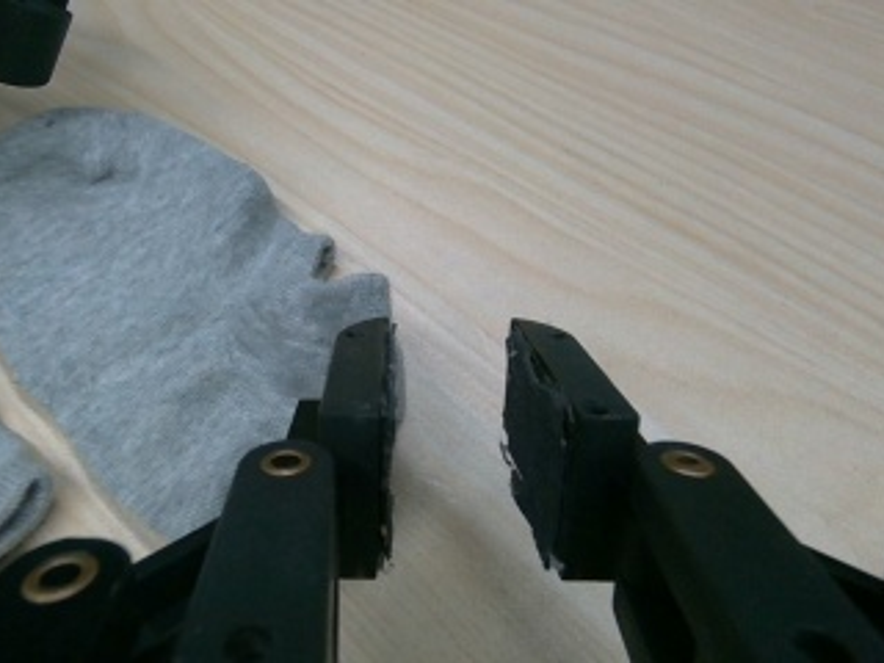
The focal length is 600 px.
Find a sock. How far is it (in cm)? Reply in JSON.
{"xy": [131, 269], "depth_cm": 15.9}
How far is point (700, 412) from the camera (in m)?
0.14
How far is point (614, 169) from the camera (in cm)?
18.3
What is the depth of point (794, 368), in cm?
14.8
